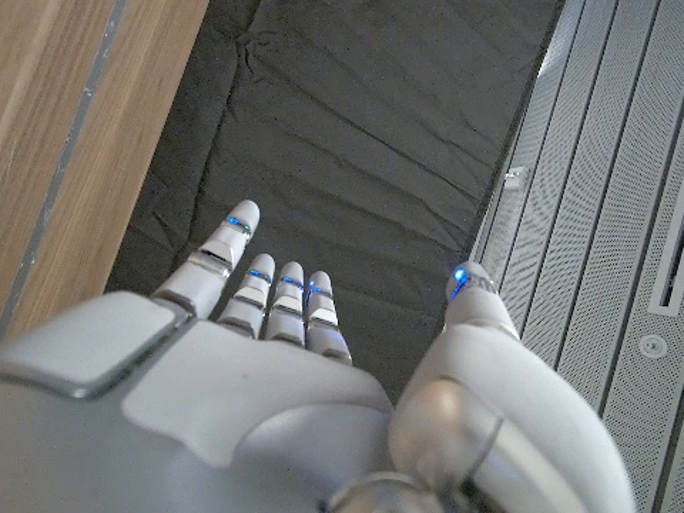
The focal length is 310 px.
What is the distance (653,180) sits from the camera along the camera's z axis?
4.056 ft

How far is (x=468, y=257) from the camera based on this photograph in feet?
3.227

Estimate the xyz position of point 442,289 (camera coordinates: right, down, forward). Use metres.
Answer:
(0.310, 0.096, 0.966)

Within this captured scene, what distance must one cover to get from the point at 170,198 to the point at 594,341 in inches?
60.34

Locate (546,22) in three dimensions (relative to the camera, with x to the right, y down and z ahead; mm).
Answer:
(619, -655, 963)

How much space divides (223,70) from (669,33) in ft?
6.163

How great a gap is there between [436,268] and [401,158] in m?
0.318

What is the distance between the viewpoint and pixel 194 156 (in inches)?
25.61

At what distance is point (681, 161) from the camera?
46.03 inches

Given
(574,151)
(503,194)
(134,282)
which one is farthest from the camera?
(503,194)

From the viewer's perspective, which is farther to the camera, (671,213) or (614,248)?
(614,248)

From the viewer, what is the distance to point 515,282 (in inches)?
65.10

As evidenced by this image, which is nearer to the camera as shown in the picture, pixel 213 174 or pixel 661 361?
pixel 213 174

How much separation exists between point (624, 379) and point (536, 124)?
1376 mm

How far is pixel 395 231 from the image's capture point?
87.5 centimetres

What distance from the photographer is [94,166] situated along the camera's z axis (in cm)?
36.2

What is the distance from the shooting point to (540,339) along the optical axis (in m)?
1.434

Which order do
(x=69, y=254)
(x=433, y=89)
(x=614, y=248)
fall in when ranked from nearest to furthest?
(x=69, y=254) → (x=433, y=89) → (x=614, y=248)

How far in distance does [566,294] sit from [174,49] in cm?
161.6

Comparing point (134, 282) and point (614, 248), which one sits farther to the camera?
point (614, 248)

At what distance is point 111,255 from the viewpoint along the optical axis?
50.7 cm

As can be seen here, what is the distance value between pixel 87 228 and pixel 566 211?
1813mm

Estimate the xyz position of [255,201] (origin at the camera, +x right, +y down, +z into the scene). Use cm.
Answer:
(-19.4, -11.4, 71.4)
